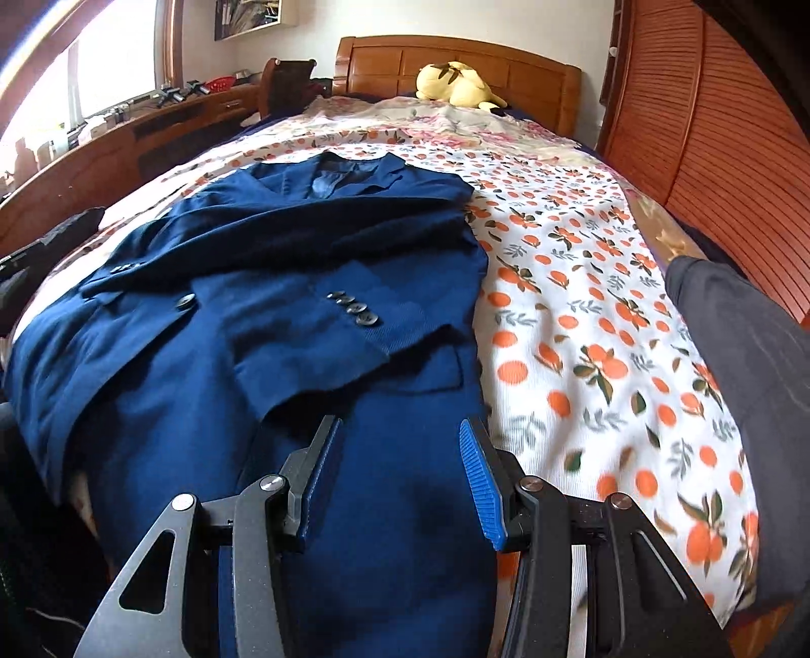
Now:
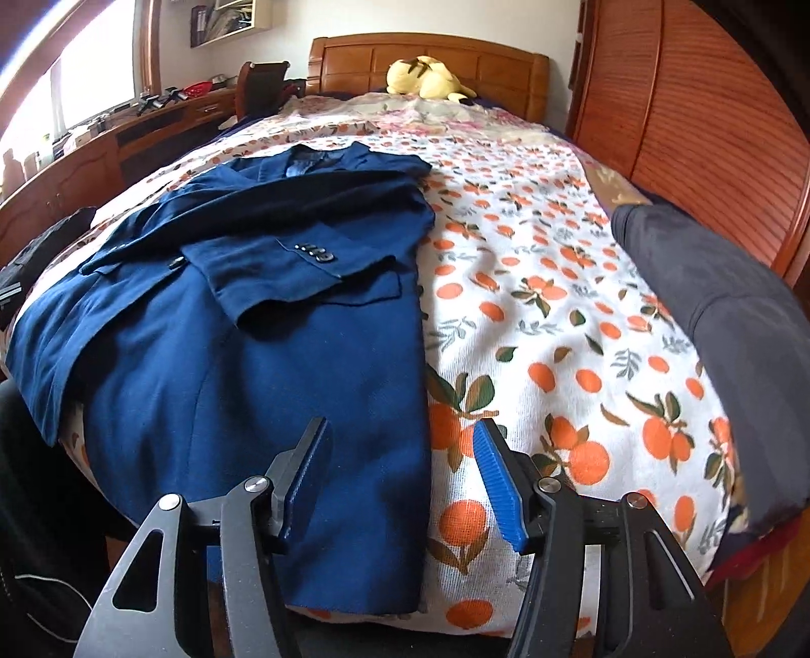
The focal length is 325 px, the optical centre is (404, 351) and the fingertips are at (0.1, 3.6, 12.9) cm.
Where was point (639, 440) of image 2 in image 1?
[683, 549]
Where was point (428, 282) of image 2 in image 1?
[487, 356]
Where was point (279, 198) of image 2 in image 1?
[307, 225]
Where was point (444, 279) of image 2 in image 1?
[505, 353]
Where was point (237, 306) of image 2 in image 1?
[261, 396]
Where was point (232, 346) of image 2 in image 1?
[258, 452]
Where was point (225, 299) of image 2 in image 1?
[246, 381]
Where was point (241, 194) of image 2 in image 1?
[261, 218]
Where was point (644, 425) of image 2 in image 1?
[689, 533]
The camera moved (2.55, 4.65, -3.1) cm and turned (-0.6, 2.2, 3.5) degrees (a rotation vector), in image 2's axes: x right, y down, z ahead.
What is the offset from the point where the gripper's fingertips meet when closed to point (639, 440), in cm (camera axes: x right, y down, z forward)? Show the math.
Match in image 1: (683, 549)
Lens distortion: too large to triangulate
Depth ≈ 13.7 cm
Right of the camera ≈ 12.7 cm
Down from the camera ≈ 4.8 cm
Offset = (right, down, depth) - fingertips = (12.7, 4.8, 13.7) - (0.1, 3.6, 12.9) = (12.6, 1.2, 0.8) cm
Between the fingers? no
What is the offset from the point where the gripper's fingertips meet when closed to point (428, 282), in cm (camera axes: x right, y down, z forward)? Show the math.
Match in image 1: (487, 356)
Lens distortion: small
Without the rotation = (487, 356) rotated by (0.6, -2.2, -3.5) degrees = (474, 348)
Shift in y = 348 - 282 = 66 px
Pixels from centre = 348 - 351 = -3 px
Depth = (focal length · move down - pixels from centre · move ahead) / shift = (325 · 4.65 - (-3) · (-3.1)) / 66 = (1511.25 - 9.3) / 66 = 1501.95 / 66 = 22.8 cm
Right of the camera = (x - centre x) · depth / focal length = (428 - 404) · 22.8 / 325 = 1.7 cm
Down from the camera = (y - centre y) · depth / focal length = (282 - 351) · 22.8 / 325 = -4.8 cm
Offset = (right, down, depth) - fingertips = (1.7, -4.8, 22.8) - (0.1, 3.6, 12.9) = (1.6, -8.4, 9.9) cm
Between the fingers? no
